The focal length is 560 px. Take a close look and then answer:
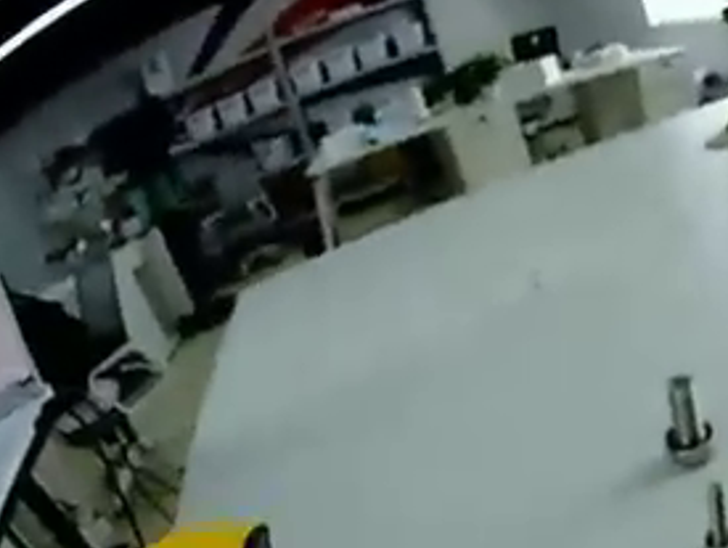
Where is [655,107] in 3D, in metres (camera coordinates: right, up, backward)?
(1.754, 1.066, -3.023)

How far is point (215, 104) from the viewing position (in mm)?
5592

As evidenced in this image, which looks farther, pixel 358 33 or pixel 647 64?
pixel 358 33

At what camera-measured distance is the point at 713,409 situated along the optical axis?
35.6cm

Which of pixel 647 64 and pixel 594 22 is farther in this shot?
pixel 594 22

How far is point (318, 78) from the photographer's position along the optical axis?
216.38 inches

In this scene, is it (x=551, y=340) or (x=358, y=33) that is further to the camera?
(x=358, y=33)

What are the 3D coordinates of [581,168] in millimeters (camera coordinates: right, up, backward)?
(450, 228, -1103)

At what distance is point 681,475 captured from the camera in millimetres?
318

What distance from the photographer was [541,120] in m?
4.609

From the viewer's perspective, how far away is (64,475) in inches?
76.43

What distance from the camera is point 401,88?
553.5 centimetres

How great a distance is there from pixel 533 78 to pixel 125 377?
273.6cm

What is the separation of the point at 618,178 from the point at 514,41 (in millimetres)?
3345

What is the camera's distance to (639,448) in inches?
14.21

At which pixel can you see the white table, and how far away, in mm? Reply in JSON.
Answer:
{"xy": [488, 300], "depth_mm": 702}

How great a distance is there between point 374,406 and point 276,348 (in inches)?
12.33

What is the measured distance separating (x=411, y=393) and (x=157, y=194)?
4.004m
